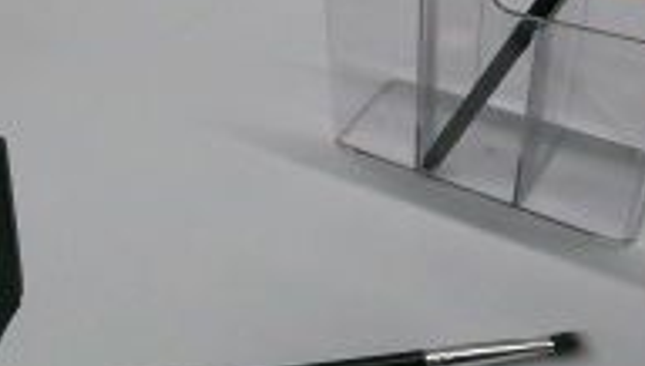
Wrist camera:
1. How much distance lies between the point at (21,149) and the organizer located at (525,55), point to point in inches? Answer in a sentence.
It's about 9.0 inches.
2. Is the point at (65,11) nearer the camera than the point at (139,354) is? Reply YES or NO.
NO
3. How far does the organizer located at (525,55) lie from the point of view of this shot in inches? Tell me briefly.
About 9.4 inches.
4. Is the point at (263,35) in excess of 9 inches from the lens? Reply YES or NO.
YES
5. Between the point at (21,149) and the point at (626,263), which is at greater depth? Answer in a sentence.
The point at (21,149), it's more distant.
6. Who's farther from the camera here, the point at (183,45) or the point at (283,176)? Answer in a sentence.
That would be the point at (183,45).
7. Based on this photo, what's the distance between the point at (65,11) and the point at (626,263) in inches? Tell me briefly.
roughly 13.4 inches
